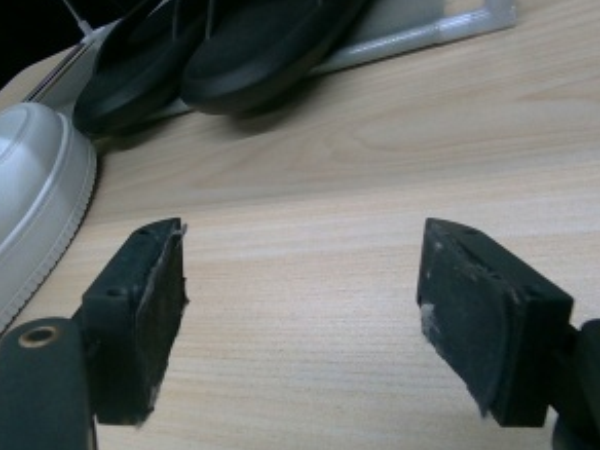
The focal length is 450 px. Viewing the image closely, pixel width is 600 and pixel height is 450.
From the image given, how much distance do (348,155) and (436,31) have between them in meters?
0.08

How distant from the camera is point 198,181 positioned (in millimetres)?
240

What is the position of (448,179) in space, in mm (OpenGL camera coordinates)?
(55, 17, -171)

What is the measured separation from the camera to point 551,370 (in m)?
0.07

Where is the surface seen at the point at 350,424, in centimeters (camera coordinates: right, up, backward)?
(1.4, -5.6, -12.7)

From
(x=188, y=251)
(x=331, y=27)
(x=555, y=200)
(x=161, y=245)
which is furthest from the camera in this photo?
(x=331, y=27)

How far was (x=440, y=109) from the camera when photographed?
0.651 feet

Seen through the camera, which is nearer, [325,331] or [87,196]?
[325,331]

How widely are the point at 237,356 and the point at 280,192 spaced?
0.262 ft

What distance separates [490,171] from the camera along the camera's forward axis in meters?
0.17

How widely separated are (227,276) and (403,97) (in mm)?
118

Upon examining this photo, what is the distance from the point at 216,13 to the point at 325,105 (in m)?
0.11

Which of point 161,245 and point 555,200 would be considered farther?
point 555,200

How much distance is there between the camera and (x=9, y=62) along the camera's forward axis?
141.7 centimetres

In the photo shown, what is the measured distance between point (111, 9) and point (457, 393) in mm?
1795

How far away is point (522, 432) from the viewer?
0.11 meters

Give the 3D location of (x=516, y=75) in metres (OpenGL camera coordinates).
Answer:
(0.090, 0.063, -0.194)

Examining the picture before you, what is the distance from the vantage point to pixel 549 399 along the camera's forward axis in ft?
0.24

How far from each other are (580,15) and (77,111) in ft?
0.94

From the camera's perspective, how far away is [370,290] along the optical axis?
0.15m

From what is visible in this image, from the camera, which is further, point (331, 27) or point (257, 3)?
point (257, 3)

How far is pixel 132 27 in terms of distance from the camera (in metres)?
0.36

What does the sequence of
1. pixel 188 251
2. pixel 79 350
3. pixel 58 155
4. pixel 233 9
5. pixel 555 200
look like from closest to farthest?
pixel 79 350
pixel 555 200
pixel 188 251
pixel 58 155
pixel 233 9
